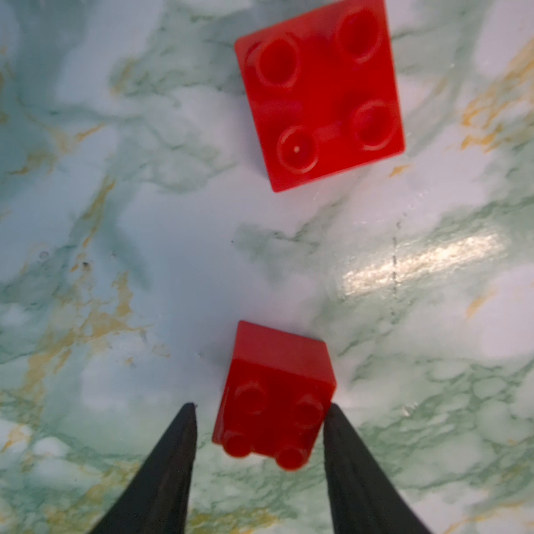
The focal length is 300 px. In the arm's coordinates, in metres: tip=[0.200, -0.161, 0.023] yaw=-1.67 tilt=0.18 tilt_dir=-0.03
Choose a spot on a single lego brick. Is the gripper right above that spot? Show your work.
Single lego brick: pixel (274, 397)
Going straight down, the gripper lands at: (253, 420)
Error right in the image ≈ 0.006 m
Error up in the image ≈ 0.012 m
Image right, in the arm's axes = (cos(yaw), sin(yaw)) = (cos(-1.67), sin(-1.67)) = (-0.099, -0.995)
Image up, in the arm's axes = (-sin(yaw), cos(yaw)) = (0.995, -0.099)
Move = error right × image right + error up × image up = 0.006 × (-0.099, -0.995) + 0.012 × (0.995, -0.099) = (0.011, -0.007) m
New position = tip + move = (0.200, -0.161) + (0.011, -0.007) = (0.211, -0.168) m
Length of the move = √(0.011² + (-0.007)²) = 0.013 m
Lined up (within 0.02 m)? 0.013 < 0.02, so yes
